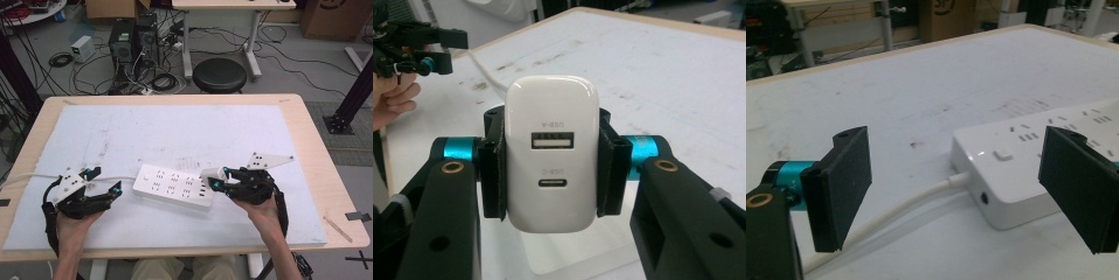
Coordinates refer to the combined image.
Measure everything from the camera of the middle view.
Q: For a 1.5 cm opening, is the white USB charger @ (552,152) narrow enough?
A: No.
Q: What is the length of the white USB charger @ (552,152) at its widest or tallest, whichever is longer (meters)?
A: ~0.058 m.
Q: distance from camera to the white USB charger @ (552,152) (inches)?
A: ~3.6 in.
